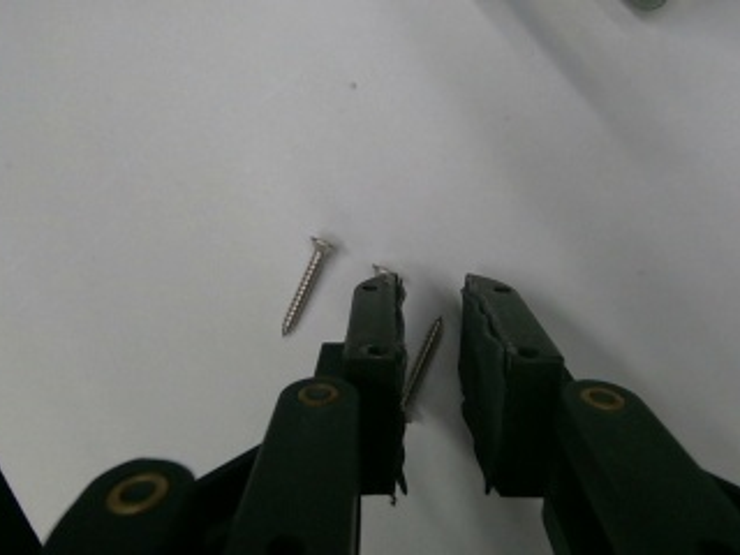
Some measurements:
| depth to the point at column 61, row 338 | 12.9 cm |
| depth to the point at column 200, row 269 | 12.4 cm |
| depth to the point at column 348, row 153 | 12.0 cm |
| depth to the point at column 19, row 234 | 13.5 cm |
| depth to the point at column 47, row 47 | 13.8 cm |
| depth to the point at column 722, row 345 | 10.1 cm |
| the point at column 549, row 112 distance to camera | 11.2 cm |
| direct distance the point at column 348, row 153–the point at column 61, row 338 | 8.7 cm |
